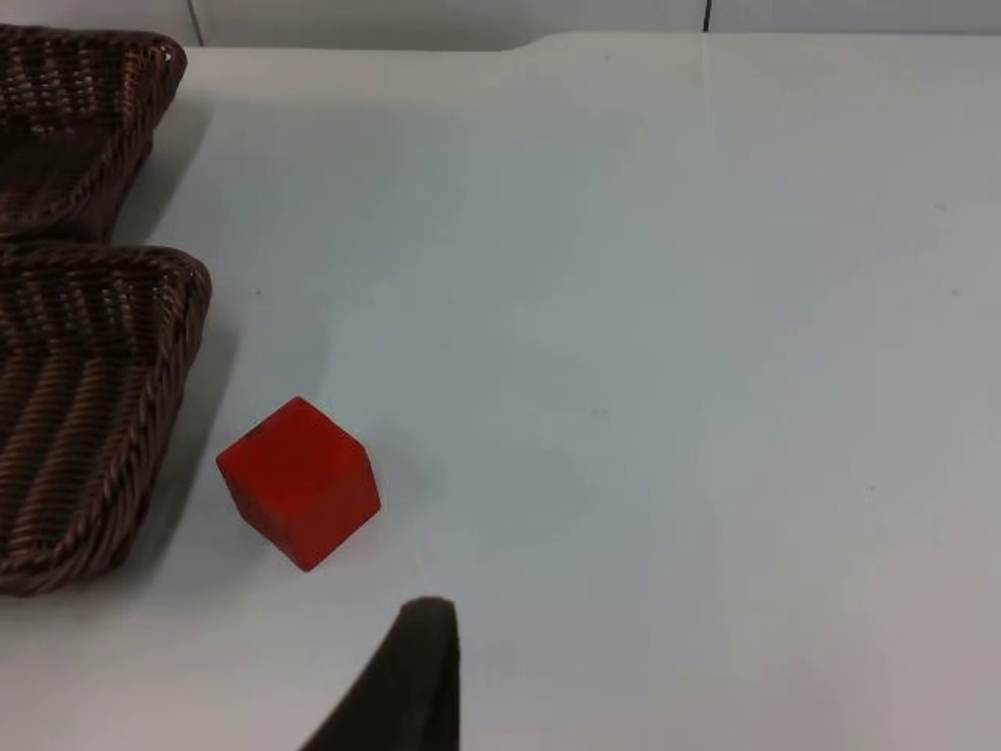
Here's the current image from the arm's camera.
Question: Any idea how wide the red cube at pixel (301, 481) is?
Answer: around 6.4 cm

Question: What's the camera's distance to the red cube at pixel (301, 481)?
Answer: around 41.1 cm

